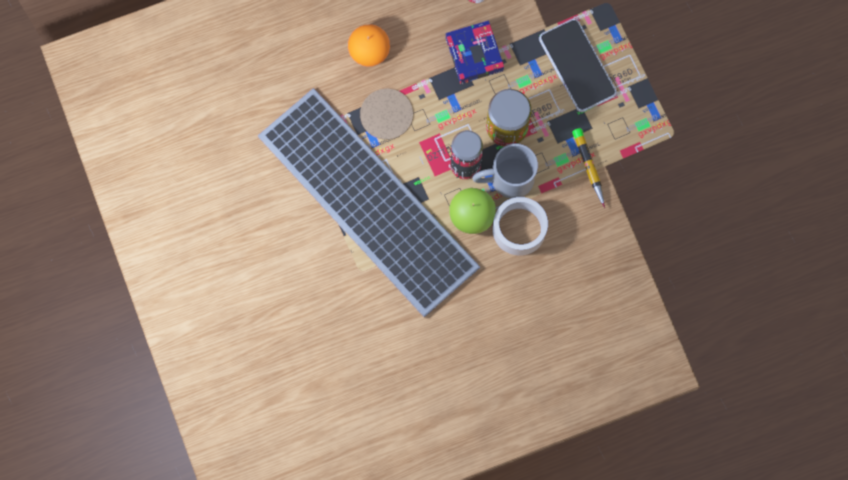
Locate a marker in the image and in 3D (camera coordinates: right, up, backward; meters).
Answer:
(589,163), at (0.288, 0.133, -3.265)

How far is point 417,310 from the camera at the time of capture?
3221mm

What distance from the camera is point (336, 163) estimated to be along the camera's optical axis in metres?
3.265

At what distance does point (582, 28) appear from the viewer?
333.2cm

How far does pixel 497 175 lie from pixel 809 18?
4.217 feet

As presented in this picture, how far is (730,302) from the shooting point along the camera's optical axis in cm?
402.7

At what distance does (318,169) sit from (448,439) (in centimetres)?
51.9

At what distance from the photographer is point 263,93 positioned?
10.861 feet

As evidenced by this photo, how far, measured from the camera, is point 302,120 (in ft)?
10.767

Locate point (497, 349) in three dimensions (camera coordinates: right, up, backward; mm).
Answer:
(126, -187, -3209)

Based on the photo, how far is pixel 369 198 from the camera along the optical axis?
3.254m

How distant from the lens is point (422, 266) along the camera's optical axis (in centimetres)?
322.5

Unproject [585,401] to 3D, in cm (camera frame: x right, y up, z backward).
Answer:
(27.4, -27.4, -318.9)

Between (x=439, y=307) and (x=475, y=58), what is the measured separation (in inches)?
17.49

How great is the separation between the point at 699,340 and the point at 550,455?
405 mm

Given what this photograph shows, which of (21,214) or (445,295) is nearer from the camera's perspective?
(445,295)

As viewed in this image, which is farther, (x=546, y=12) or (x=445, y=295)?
(x=546, y=12)

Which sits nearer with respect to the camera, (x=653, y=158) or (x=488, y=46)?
(x=488, y=46)
